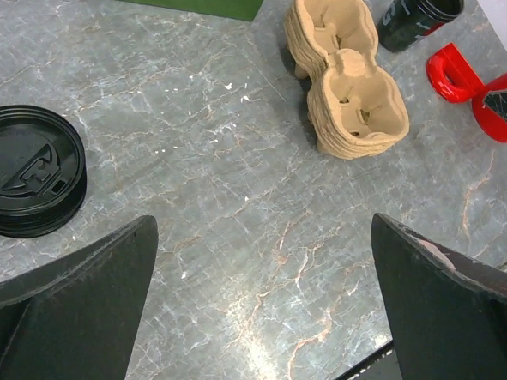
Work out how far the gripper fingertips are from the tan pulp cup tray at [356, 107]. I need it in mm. 354
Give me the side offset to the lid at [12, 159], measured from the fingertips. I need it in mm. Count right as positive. -196
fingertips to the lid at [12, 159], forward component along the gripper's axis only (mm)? 113
